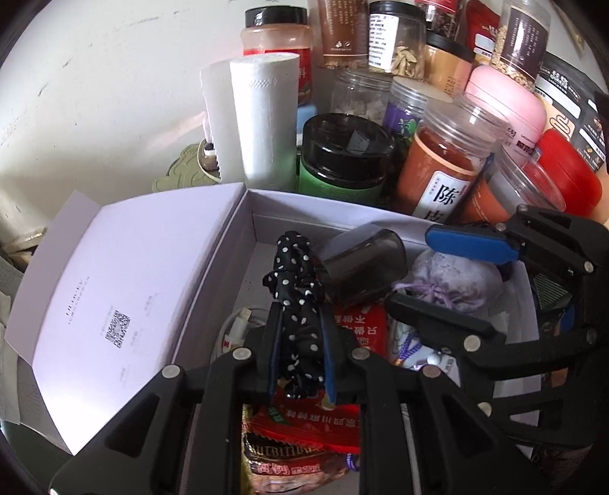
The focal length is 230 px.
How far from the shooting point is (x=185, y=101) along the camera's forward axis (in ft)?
0.842

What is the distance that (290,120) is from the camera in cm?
17.7

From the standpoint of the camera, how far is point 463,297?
123 mm

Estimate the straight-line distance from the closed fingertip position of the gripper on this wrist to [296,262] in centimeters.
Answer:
2.6

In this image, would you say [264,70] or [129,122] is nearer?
[264,70]

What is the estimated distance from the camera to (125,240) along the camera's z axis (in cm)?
16.5

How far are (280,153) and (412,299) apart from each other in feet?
0.519

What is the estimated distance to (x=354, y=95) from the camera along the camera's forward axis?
228mm

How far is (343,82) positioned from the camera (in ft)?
0.723

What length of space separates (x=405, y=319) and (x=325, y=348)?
6.0 cm

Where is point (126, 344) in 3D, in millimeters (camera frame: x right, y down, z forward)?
(-104, 58, 101)

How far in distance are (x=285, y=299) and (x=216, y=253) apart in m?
0.052

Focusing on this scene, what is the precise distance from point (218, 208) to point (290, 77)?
0.370 feet

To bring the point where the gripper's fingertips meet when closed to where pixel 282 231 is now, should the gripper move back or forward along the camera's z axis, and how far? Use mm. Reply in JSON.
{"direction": "forward", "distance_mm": 66}

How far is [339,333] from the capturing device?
3.64 inches

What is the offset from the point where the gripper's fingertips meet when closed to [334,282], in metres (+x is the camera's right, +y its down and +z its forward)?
(0.023, -0.011, 0.023)

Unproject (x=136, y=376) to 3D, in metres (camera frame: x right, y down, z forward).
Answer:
(-0.089, 0.070, 0.089)

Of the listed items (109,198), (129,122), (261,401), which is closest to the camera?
(261,401)

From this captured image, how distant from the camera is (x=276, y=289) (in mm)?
130

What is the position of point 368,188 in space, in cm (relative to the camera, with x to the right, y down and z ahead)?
(5.7, -4.9, 18.9)

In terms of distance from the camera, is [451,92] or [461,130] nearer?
[461,130]

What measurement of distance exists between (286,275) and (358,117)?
175 millimetres

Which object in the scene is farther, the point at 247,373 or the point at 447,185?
the point at 447,185

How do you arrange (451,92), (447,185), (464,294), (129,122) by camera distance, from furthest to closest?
(129,122) > (451,92) > (447,185) > (464,294)

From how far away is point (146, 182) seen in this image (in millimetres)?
353

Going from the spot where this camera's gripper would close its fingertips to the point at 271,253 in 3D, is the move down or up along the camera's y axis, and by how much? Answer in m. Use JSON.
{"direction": "up", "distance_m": 0.029}

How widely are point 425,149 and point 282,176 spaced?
0.430 feet
